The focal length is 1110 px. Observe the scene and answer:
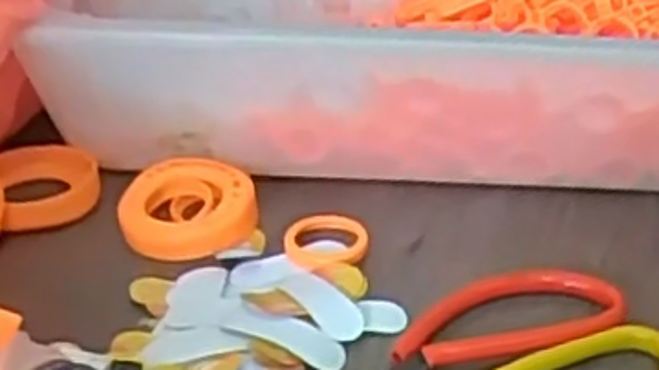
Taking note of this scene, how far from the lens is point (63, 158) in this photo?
0.530 metres

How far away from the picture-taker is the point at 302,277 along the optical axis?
1.481 feet

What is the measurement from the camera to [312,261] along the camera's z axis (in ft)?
1.502

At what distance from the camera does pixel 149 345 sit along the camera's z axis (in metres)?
0.420

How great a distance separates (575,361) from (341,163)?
15.2cm

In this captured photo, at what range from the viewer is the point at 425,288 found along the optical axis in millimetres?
449

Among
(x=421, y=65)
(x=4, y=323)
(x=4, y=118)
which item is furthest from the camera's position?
(x=4, y=118)

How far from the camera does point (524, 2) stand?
1.666 ft

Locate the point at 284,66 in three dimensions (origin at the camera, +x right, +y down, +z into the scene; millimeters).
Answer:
(-18, -48, 455)

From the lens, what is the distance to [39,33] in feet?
1.522

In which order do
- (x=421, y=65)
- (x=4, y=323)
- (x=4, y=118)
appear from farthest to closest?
(x=4, y=118)
(x=421, y=65)
(x=4, y=323)

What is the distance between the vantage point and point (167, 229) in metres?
0.468

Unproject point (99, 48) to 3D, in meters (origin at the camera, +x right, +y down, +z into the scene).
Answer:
(-0.093, -0.056, 0.467)

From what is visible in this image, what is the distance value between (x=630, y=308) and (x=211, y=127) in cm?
19.8

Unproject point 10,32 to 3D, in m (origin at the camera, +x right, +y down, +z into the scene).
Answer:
(-0.123, -0.060, 0.447)

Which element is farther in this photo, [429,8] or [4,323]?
[429,8]

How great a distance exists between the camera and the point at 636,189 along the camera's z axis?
49.3 centimetres

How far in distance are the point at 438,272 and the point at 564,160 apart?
7.9cm

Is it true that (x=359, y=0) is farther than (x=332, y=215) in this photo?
Yes

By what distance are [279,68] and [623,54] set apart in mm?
139

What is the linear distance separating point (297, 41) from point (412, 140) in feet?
0.263

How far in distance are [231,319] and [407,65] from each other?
4.84 inches

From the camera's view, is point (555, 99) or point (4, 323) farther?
point (555, 99)
